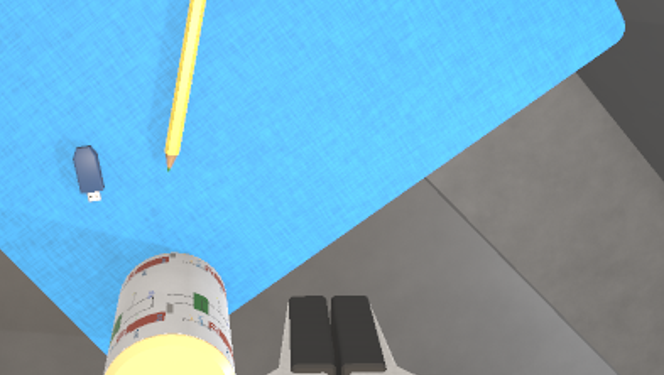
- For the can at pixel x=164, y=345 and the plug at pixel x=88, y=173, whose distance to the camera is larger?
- The plug.
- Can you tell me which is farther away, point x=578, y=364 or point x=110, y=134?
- Point x=578, y=364.
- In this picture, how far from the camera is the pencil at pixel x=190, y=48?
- Around 38.9 cm.
